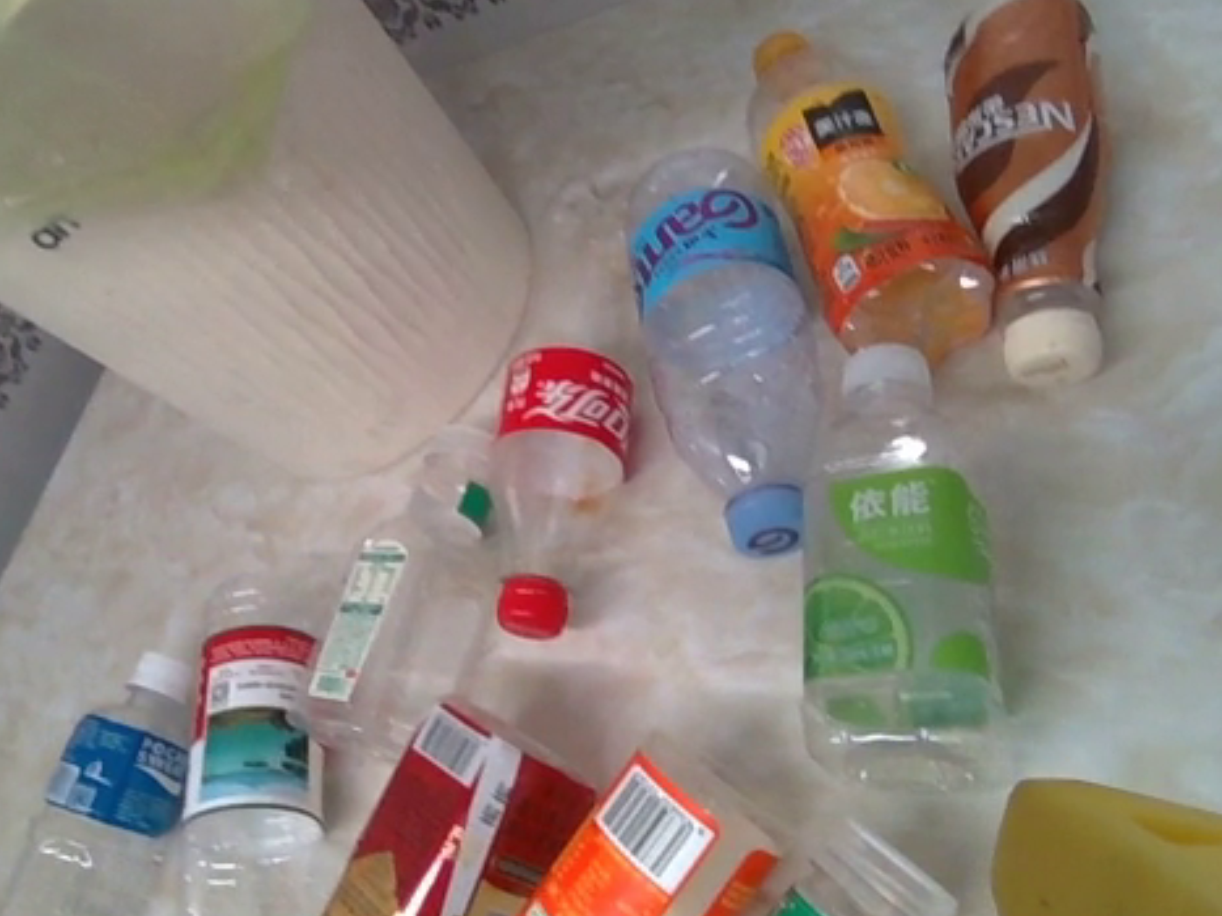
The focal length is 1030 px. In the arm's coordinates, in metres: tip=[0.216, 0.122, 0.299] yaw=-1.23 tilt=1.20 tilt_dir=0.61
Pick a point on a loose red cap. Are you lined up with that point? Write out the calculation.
Loose red cap: at (529, 605)
Going straight down, the gripper lands: below the picture
Error right in the picture ≈ -0.145 m
Error up in the picture ≈ 0.184 m
Picture right, in the arm's axes = (cos(yaw), sin(yaw)) = (cos(-1.23), sin(-1.23)) = (0.334, -0.942)
Picture up, in the arm's axes = (-sin(yaw), cos(yaw)) = (0.942, 0.334)
Move = error right · picture right + error up · picture up = -0.145 · (0.334, -0.942) + 0.184 · (0.942, 0.334) = (0.125, 0.198) m
Target = tip + move = (0.216, 0.122) + (0.125, 0.198) = (0.341, 0.320) m
Distance to move = √(0.125² + 0.198²) = 0.234 m
Lined up (within 0.02 m)? 0.234 ≥ 0.02, so no
